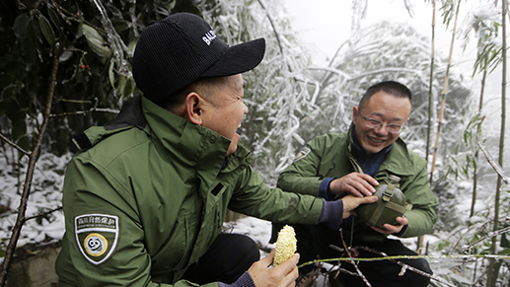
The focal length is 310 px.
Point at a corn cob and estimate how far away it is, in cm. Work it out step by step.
Position in the image: (285, 245)
Edges: (278, 264), (289, 226)
Apparent span = sqrt((289 - 278)**2 + (264 - 226)**2) = 40 px
True span ~ 8.5 cm
Distance from the camera = focal length * true span / apparent span = 310 * 8.5 / 40 = 65.9 cm
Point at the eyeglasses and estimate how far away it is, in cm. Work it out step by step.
Position in the image: (379, 124)
Edges: (358, 112), (400, 130)
Apparent span = sqrt((400 - 358)**2 + (130 - 112)**2) = 46 px
True span ~ 13.9 cm
Distance from the camera = focal length * true span / apparent span = 310 * 13.9 / 46 = 93.7 cm
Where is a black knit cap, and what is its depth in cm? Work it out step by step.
Position in the image: (186, 55)
Edges: (132, 61), (264, 46)
Apparent span = sqrt((264 - 132)**2 + (61 - 46)**2) = 133 px
True span ~ 26.1 cm
Distance from the camera = focal length * true span / apparent span = 310 * 26.1 / 133 = 60.8 cm
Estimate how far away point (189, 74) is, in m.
0.602
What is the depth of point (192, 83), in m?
0.616
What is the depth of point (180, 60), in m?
0.599
